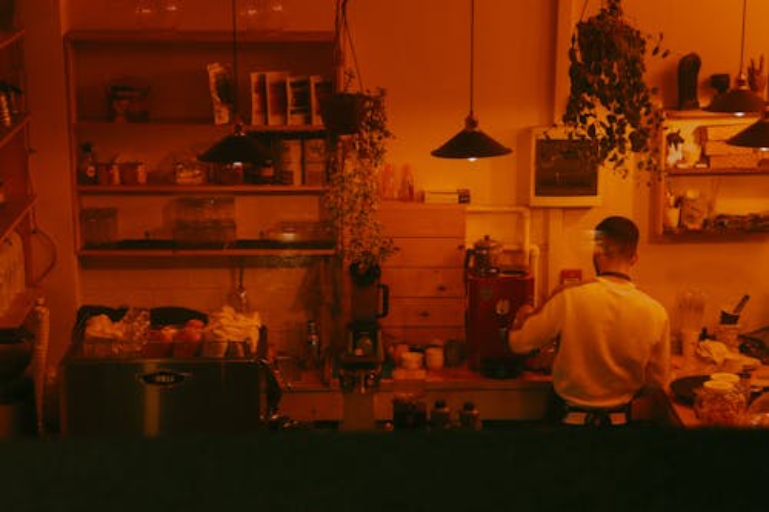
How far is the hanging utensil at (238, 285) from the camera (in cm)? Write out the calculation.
Endpoints: (240, 259), (240, 311)
Actual span ≈ 30.6 cm
Span in the image = 311 − 259 = 52 px
Focal length ≈ 1030 px
Depth = focal length × actual span ÷ span in the image = 1030 × 30.6 ÷ 52 = 606.1 cm
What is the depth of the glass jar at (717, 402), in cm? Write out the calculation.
Endpoints: (694, 402), (746, 402)
Actual span ≈ 21.6 cm
Span in the image = 746 − 694 = 52 px
Depth = focal length × actual span ÷ span in the image = 1030 × 21.6 ÷ 52 = 427.8 cm
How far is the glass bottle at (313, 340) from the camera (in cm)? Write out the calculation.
Endpoints: (312, 320), (313, 367)
Actual span ≈ 27.0 cm
Span in the image = √((313 − 312)² + (367 − 320)²) = 47 px
Depth = focal length × actual span ÷ span in the image = 1030 × 27.0 ÷ 47 = 591.7 cm
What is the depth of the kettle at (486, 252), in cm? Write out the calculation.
Endpoints: (485, 235), (484, 274)
Actual span ≈ 21.3 cm
Span in the image = √((485 − 484)² + (274 − 235)²) = 39 px
Depth = focal length × actual span ÷ span in the image = 1030 × 21.3 ÷ 39 = 562.5 cm
